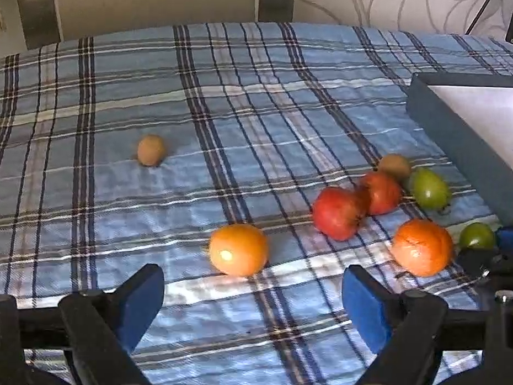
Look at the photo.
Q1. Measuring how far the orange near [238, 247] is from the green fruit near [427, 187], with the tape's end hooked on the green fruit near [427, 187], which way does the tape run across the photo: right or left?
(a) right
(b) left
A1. (b)

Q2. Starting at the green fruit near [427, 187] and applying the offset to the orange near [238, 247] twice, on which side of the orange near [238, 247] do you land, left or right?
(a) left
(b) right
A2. (a)

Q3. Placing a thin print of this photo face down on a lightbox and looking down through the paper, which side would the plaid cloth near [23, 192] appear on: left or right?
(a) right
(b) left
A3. (a)

